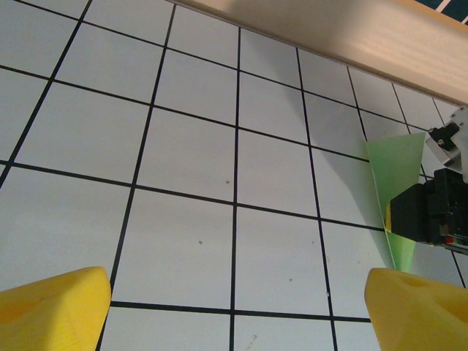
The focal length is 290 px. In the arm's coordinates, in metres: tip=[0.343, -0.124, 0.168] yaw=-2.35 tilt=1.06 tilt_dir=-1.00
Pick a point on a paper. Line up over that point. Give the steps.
Paper: at (395, 157)
Where the gripper would land: (159, 323)
Error right in the picture: about 0.274 m
Error up in the picture: about 0.201 m
Picture right, in the arm's axes = (cos(yaw), sin(yaw)) = (cos(-2.35), sin(-2.35)) = (-0.703, -0.711)
Picture up, in the arm's axes = (-sin(yaw), cos(yaw)) = (0.711, -0.703)
Move = error right * picture right + error up * picture up = 0.274 * (-0.703, -0.711) + 0.201 * (0.711, -0.703) = (-0.050, -0.336) m
Target = tip + move = (0.343, -0.124) + (-0.050, -0.336) = (0.293, -0.460) m
Length of the move = sqrt((-0.050)^2 + (-0.336)^2) = 0.340 m
Lined up before moving (within 0.02 m)? 0.340 >= 0.02, so no
